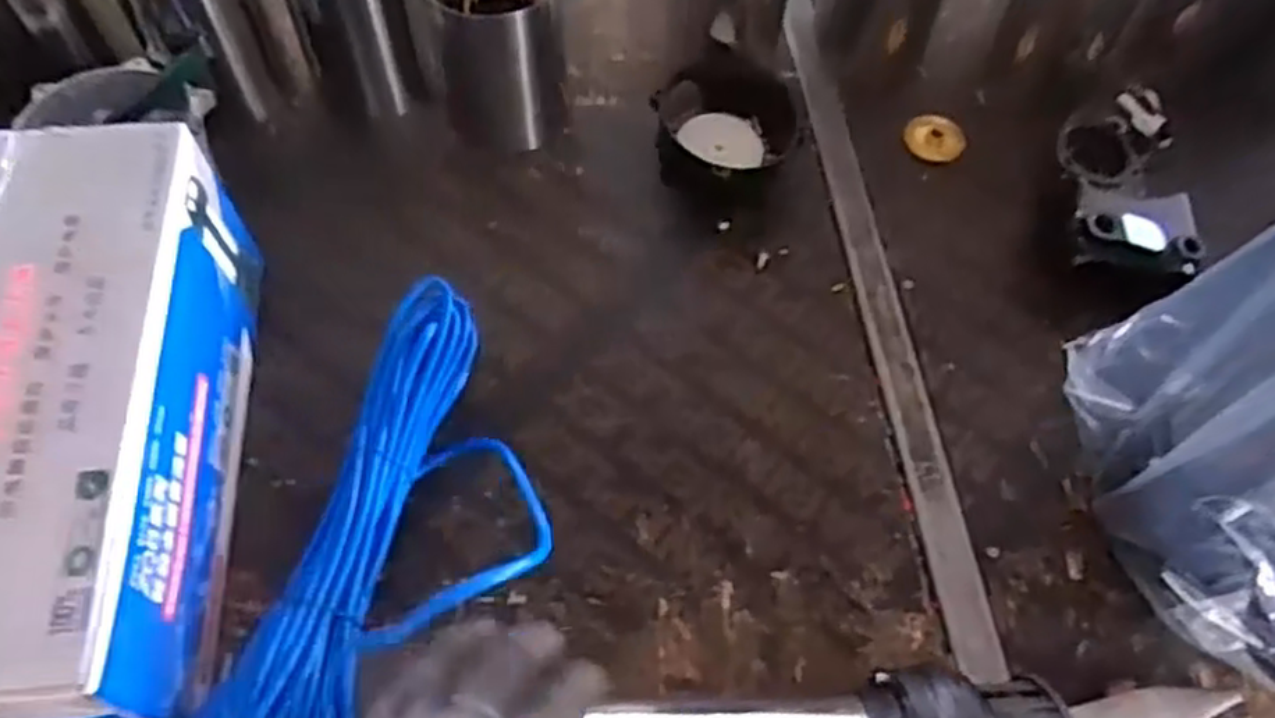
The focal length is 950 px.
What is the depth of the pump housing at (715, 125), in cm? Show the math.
Edges: (649, 105), (794, 105)
True size ≈ 13.6 cm
Size in the image = 794 − 649 = 145 px
Depth = focal length × true size ÷ size in the image = 950 × 13.6 ÷ 145 = 89.1 cm
